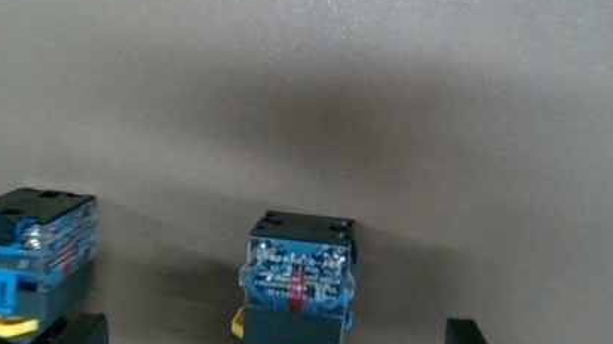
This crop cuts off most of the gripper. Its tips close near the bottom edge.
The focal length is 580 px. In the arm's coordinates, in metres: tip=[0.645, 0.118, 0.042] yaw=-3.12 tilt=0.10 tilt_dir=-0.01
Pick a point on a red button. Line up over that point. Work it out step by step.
Red button: at (297, 337)
Where the gripper would land: (291, 303)
Error right in the image ~ 0.002 m
Error up in the image ~ -0.011 m
Image right, in the arm's axes = (cos(yaw), sin(yaw)) = (cos(-3.12), sin(-3.12)) = (-1.000, -0.022)
Image up, in the arm's axes = (-sin(yaw), cos(yaw)) = (0.022, -1.000)
Move = error right * image right + error up * image up = 0.002 * (-1.000, -0.022) + (-0.011) * (0.022, -1.000) = (-0.002, 0.011) m
Goal = tip + move = (0.645, 0.118) + (-0.002, 0.011) = (0.643, 0.129) m
Length of the move = sqrt((-0.002)**2 + 0.011**2) = 0.011 m
Lined up already (within 0.02 m)? 0.011 < 0.02, so yes
